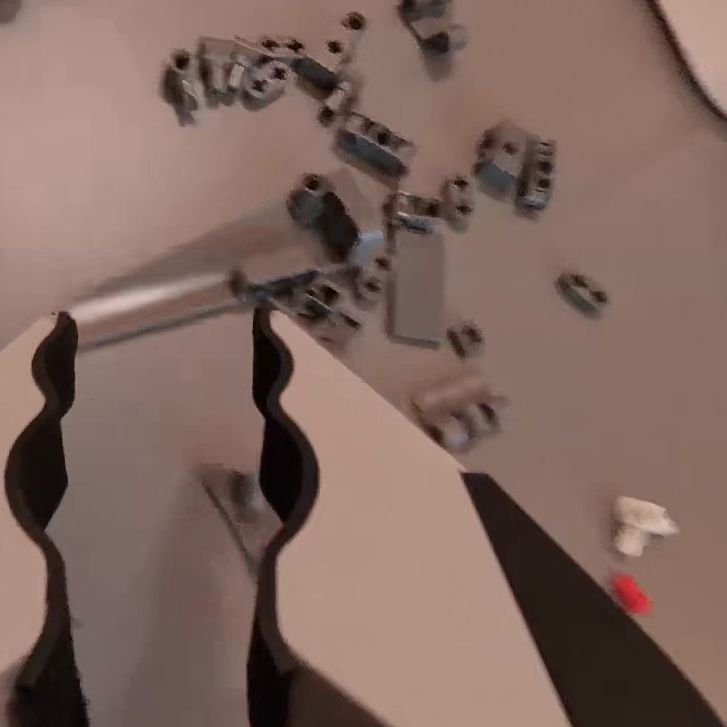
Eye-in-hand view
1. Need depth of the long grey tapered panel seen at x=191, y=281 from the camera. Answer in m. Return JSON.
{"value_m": 0.190}
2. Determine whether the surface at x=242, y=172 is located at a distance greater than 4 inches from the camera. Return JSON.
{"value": true}
